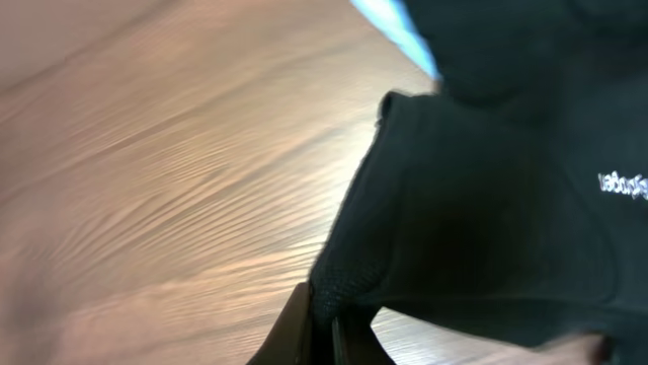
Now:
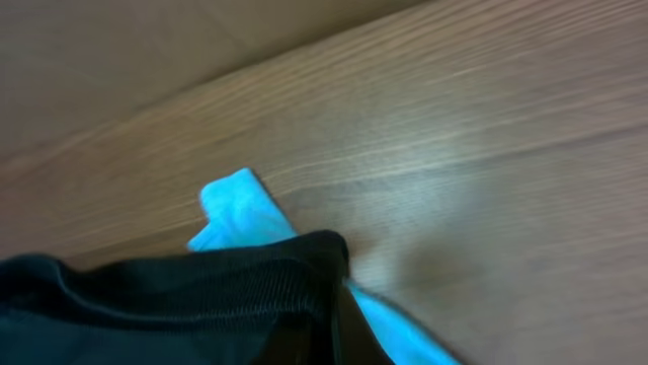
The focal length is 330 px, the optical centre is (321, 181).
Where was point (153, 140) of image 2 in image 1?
[151, 49]
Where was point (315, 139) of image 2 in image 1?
[284, 24]
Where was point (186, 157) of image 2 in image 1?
[181, 57]
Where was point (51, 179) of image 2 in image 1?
[68, 98]
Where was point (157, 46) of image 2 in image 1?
out of view
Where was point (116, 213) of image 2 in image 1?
[129, 113]
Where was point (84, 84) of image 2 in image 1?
out of view
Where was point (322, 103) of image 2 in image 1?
out of view
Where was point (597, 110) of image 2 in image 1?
out of view
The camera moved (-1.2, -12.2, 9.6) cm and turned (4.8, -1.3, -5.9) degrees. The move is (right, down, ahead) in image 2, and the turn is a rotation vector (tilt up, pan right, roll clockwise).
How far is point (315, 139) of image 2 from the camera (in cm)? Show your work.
Match in image 1: (284, 24)
Lens distortion: small
Without the rotation = (284, 24) rotated by (-4.8, 1.3, 5.9) degrees = (307, 54)
Disparity in y = 54 - 139 = -85 px
Pixels from centre = 54 - 181 = -127 px
Depth = (focal length · move down - pixels from centre · move ahead) / disparity = (330 · (-12.2) - (-127) · 9.6) / (-85) = (-4026 - (-1219.2)) / (-85) = -2806.8 / (-85) = 33.0 cm
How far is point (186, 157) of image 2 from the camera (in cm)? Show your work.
Match in image 1: (181, 57)
Lens distortion: small
Without the rotation = (181, 57) rotated by (-4.8, 1.3, 5.9) degrees = (205, 76)
Disparity in y = 76 - 157 = -81 px
Pixels from centre = 76 - 181 = -105 px
Depth = (focal length · move down - pixels from centre · move ahead) / disparity = (330 · (-12.2) - (-105) · 9.6) / (-81) = (-4026 - (-1008)) / (-81) = -3018 / (-81) = 37.3 cm
